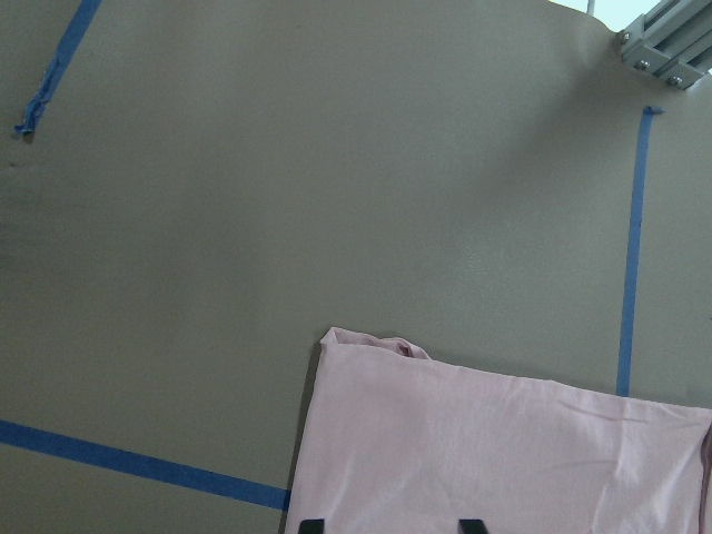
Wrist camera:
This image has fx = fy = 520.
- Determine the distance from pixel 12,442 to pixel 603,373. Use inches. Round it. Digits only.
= 14
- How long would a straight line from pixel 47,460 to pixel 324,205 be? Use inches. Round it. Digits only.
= 8
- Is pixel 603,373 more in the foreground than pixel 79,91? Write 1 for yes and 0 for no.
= 0
